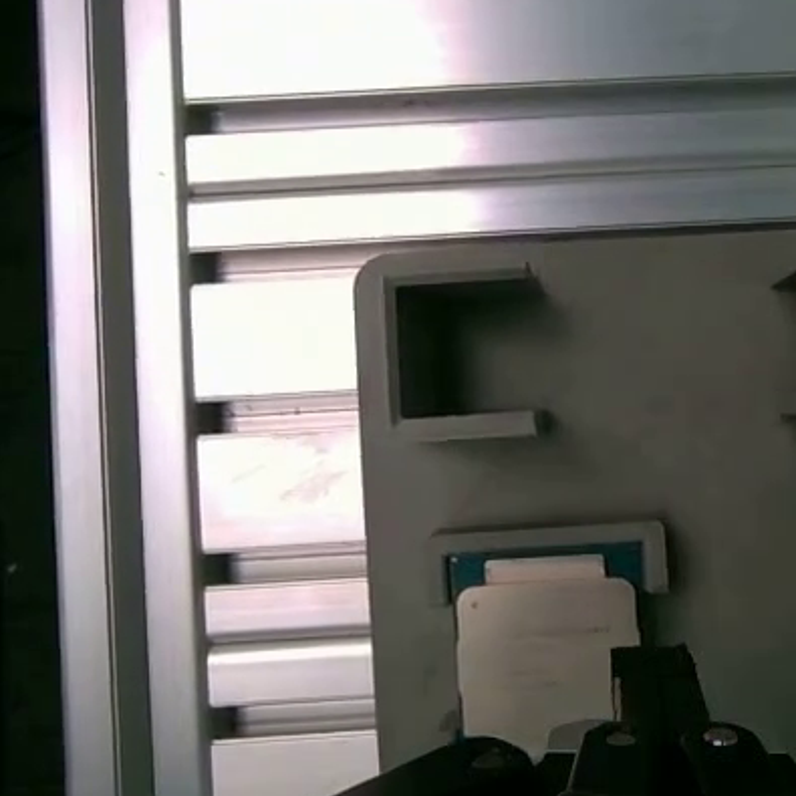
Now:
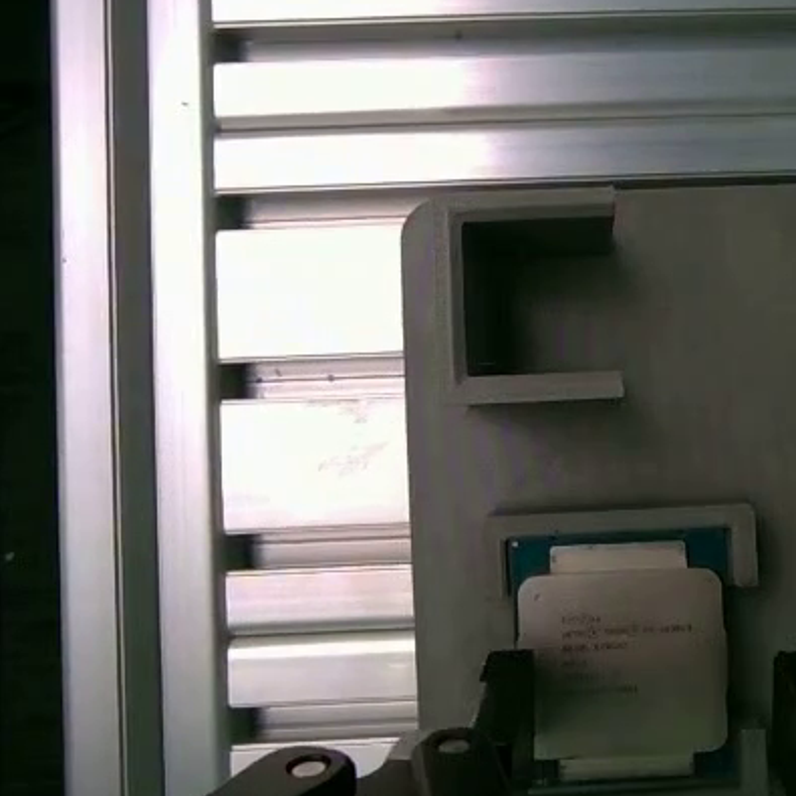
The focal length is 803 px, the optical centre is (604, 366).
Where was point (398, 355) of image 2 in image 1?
[354, 392]
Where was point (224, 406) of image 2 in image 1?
[201, 440]
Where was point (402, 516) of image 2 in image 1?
[359, 536]
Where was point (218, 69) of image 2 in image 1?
[190, 141]
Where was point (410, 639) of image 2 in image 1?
[367, 644]
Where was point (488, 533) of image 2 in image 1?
[431, 550]
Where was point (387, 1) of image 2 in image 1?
[340, 77]
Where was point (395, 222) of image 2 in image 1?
[353, 274]
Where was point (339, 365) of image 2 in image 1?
[303, 401]
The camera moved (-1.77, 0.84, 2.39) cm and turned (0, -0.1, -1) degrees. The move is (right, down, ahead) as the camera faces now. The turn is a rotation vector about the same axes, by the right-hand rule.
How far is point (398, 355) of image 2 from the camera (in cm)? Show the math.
In image 1: (354, 392)
Lens distortion: small
Corrected for the turn = (354, 392) rotated by (0, 0.1, 1) degrees = (355, 388)
Disparity in x = 355 − 398 = -43 px
Pixels from centre = 355 − 604 = -249 px
Depth = (focal length × move right − pixels from centre × move ahead) / disparity = (803 × (-1.77) − (-249) × 2.39) / (-43) = (-1421.31 − (-595.11)) / (-43) = -826.2 / (-43) = 19.2 cm
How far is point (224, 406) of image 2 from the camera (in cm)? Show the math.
In image 1: (201, 440)
Lens distortion: small
Corrected for the turn = (201, 440) rotated by (0, 0.1, 1) degrees = (202, 433)
Disparity in y = 433 − 406 = 27 px
Pixels from centre = 433 − 366 = 67 px
Depth = (focal length × move down − pixels from centre × move ahead) / disparity = (803 × 0.84 − 67 × 2.39) / 27 = (674.52 − 160.13) / 27 = 514.39 / 27 = 19.1 cm
